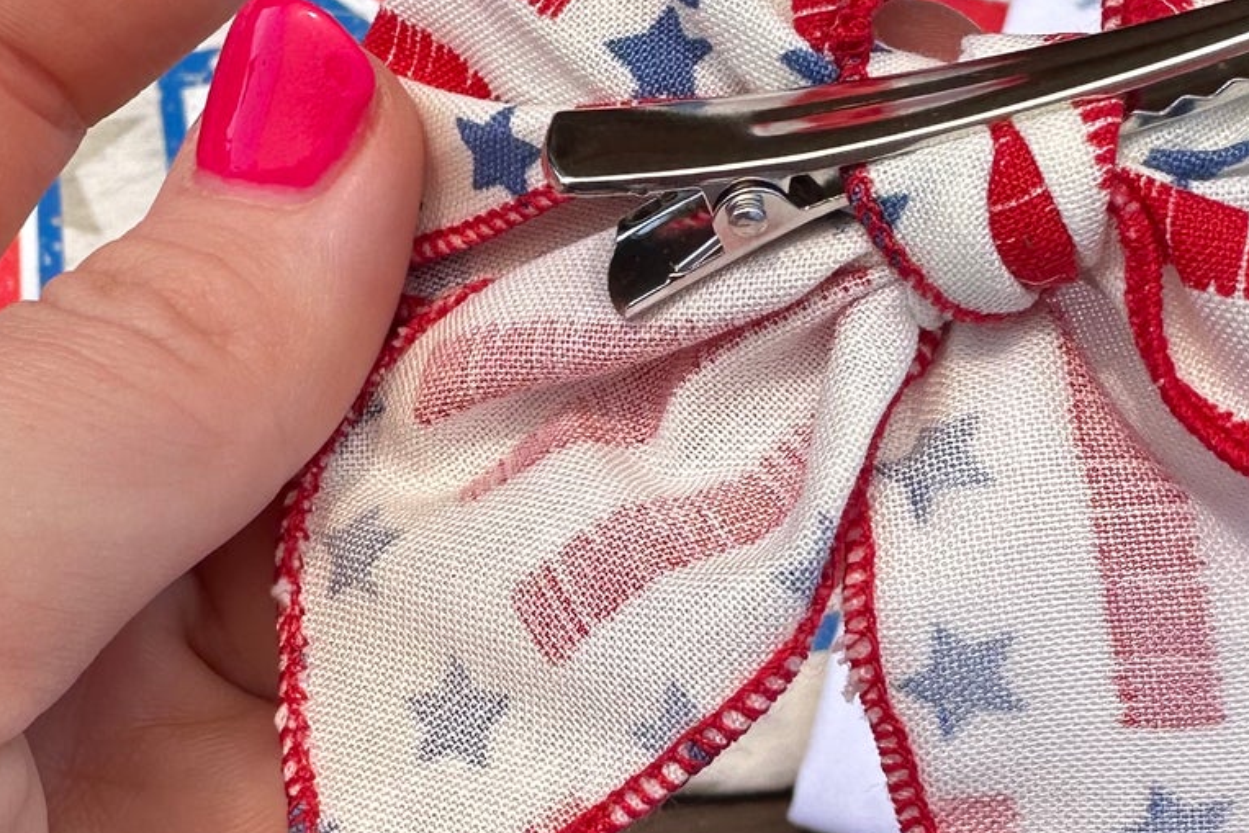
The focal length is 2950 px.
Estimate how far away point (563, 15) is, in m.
0.20
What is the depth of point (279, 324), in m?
0.20
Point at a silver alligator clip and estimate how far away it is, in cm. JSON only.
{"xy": [876, 123], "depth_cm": 18.7}
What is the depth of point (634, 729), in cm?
19.1
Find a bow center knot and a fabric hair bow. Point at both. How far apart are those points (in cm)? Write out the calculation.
Bow center knot: at (997, 205), depth ≈ 18.4 cm
Fabric hair bow: at (974, 369), depth ≈ 19.4 cm
Offset across the image ≈ 1.0 cm
Depth offset = 19.4 − 18.4 = 1.0 cm
Total distance = √(offset across the image² + depth offset²) = √(1.0² + 1.0²) = 1.4 cm
